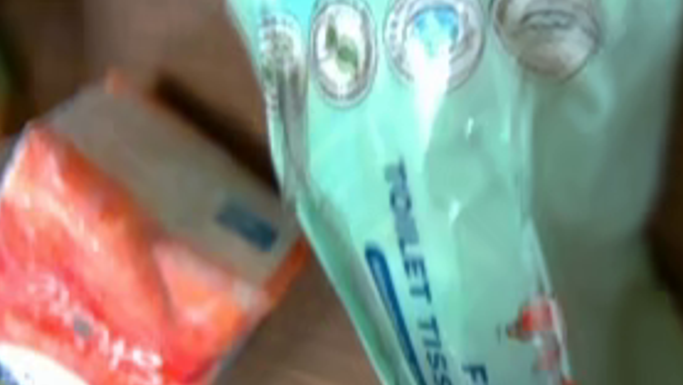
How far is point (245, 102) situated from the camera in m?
0.160

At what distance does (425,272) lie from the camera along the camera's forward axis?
0.342 feet

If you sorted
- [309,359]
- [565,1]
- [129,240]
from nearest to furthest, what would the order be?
[565,1] → [129,240] → [309,359]

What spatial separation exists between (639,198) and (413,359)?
0.039 metres

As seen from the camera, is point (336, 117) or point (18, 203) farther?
point (18, 203)

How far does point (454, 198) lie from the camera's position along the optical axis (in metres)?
0.099

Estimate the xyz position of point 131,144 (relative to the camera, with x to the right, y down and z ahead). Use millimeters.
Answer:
(-36, -9, 153)

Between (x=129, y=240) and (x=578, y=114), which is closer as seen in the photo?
(x=578, y=114)

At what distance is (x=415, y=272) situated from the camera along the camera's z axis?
0.345ft

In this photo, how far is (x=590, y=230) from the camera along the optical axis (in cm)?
10.3

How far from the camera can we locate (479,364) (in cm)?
10.5

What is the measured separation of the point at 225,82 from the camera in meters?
0.161

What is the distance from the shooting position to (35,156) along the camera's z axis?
149 millimetres

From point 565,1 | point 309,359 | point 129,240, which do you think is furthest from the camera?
point 309,359

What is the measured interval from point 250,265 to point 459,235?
0.203 feet

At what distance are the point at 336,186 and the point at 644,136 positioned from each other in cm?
4.2

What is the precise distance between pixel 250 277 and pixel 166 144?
0.029 meters

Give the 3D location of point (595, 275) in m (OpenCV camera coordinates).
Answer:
(0.035, 0.011, 0.106)

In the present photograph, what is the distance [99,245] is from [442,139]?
0.252 ft

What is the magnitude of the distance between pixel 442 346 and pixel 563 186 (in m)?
0.027

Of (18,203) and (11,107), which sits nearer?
(18,203)

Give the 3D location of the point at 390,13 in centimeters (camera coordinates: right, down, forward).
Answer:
(0.6, -2.2, 9.9)

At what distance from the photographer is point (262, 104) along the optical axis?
0.519 ft
